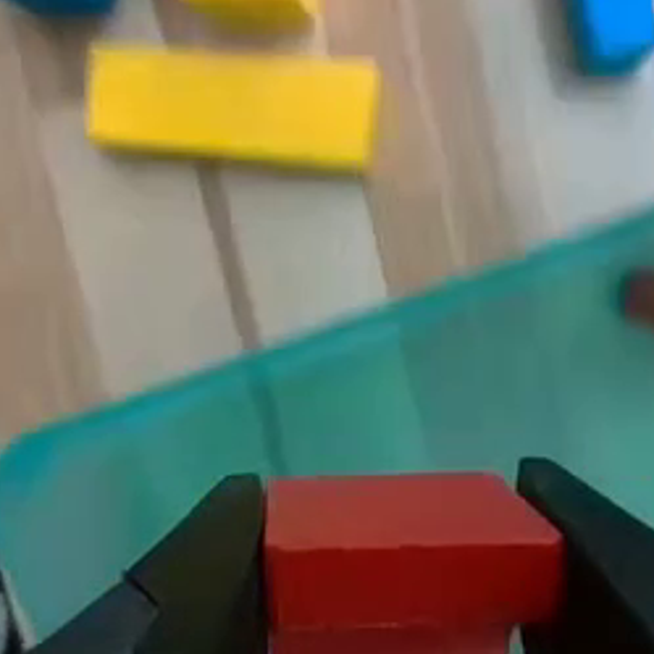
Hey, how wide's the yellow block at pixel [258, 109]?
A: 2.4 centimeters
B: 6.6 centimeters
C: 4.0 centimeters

A: 2.4 centimeters

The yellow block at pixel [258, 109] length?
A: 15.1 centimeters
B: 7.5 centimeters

B: 7.5 centimeters

